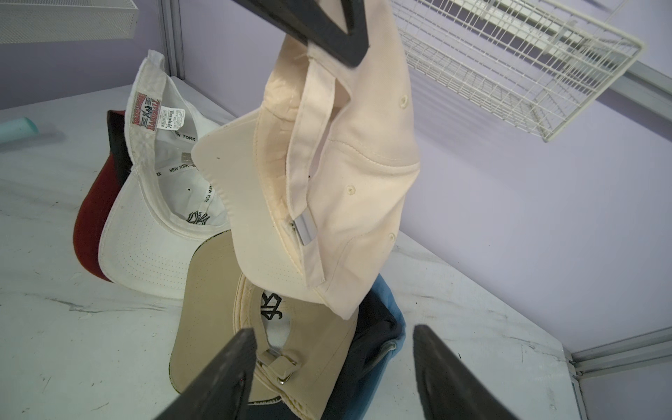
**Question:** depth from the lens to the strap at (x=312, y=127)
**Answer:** The camera is separated from the strap at (x=312, y=127) by 0.119 m.

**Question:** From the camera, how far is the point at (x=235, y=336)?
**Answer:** The photo places the point at (x=235, y=336) at a depth of 0.086 m.

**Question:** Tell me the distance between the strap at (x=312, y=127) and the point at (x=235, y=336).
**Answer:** The actual distance between the strap at (x=312, y=127) and the point at (x=235, y=336) is close to 0.091 m.

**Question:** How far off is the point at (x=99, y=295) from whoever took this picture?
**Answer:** The point at (x=99, y=295) appears at a camera distance of 0.291 m.

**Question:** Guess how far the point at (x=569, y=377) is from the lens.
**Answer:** The distance between the camera and the point at (x=569, y=377) comes out to 0.460 m.

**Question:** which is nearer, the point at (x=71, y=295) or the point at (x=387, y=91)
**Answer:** Between the point at (x=71, y=295) and the point at (x=387, y=91), the lens is nearest to the point at (x=387, y=91).

